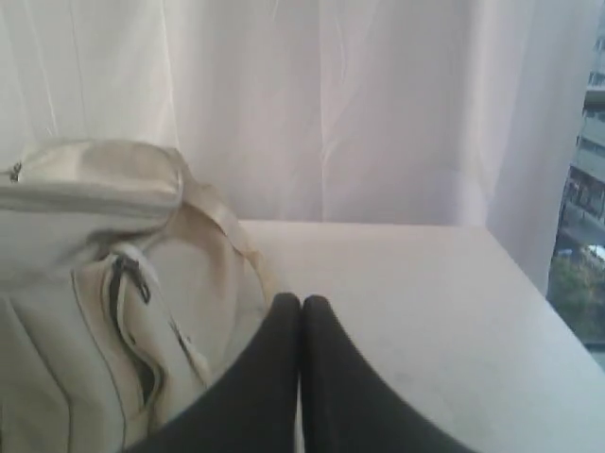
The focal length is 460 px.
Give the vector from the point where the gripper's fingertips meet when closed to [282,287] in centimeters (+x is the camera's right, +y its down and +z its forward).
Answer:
(-2.3, 6.9, 45.9)

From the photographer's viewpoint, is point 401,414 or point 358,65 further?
point 358,65

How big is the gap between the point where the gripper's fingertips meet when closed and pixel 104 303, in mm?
197

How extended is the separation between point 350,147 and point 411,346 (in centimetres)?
37.9

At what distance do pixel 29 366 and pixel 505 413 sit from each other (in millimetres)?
354

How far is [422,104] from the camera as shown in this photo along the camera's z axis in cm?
72.7

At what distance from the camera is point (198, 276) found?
1.430 feet

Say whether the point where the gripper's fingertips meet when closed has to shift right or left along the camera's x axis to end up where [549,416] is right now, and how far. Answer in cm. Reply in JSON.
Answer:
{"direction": "right", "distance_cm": 20.4}

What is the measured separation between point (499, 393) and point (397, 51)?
0.486 m

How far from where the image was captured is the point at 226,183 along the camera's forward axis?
80.4 centimetres

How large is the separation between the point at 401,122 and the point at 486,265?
0.258 meters

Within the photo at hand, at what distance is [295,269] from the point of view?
0.620 meters

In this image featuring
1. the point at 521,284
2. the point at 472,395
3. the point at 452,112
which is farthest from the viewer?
the point at 452,112

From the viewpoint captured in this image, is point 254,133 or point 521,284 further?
point 254,133

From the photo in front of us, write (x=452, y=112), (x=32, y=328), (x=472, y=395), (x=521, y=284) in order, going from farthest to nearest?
(x=452, y=112), (x=521, y=284), (x=472, y=395), (x=32, y=328)

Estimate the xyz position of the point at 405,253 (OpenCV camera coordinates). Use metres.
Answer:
(0.147, 0.067, 0.661)

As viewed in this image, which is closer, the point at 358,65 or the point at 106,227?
the point at 106,227

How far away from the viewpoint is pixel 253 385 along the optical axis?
7.6cm

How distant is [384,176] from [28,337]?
1.992 feet

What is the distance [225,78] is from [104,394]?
1.763 ft

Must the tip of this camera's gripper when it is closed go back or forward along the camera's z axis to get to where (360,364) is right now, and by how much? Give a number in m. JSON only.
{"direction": "back", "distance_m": 0.035}

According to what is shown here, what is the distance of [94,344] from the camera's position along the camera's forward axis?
10.77 inches

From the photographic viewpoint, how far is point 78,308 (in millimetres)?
271

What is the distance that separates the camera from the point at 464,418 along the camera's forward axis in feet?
1.263

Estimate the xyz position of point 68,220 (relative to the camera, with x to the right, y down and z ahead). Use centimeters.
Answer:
(-14.4, 0.9, 29.1)

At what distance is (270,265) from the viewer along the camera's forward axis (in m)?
0.632

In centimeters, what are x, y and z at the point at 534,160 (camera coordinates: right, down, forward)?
(36.2, -7.1, 73.0)
